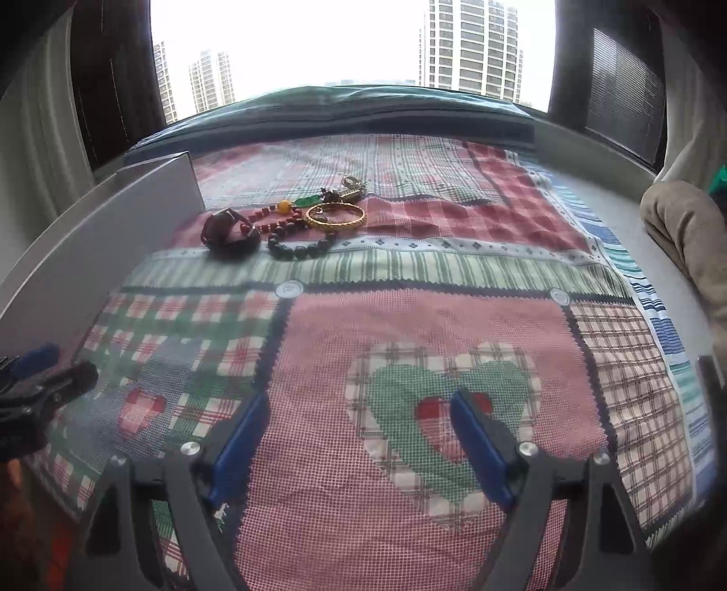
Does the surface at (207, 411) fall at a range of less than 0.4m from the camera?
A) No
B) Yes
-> B
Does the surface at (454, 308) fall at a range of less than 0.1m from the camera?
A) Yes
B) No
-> B
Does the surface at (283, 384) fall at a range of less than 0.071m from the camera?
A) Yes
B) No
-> B
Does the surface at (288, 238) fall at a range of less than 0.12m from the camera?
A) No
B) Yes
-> A
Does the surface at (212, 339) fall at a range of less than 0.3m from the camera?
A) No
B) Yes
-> B
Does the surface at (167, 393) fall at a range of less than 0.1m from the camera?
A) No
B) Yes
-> A
